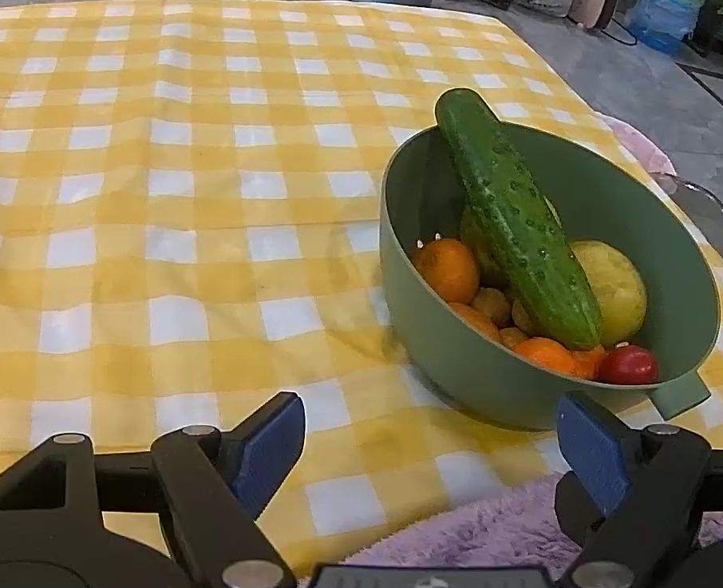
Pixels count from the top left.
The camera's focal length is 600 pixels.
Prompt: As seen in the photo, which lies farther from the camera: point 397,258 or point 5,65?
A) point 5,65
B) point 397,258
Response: A)

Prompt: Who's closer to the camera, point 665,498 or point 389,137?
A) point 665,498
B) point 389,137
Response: A)

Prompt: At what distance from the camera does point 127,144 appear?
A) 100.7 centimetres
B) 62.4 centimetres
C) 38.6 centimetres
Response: C)

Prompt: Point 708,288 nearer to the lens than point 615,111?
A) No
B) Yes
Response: B)

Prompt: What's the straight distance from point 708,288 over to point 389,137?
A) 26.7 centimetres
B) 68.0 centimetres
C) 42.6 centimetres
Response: A)

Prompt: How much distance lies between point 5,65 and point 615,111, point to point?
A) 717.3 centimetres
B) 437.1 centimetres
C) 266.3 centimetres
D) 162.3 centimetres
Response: D)

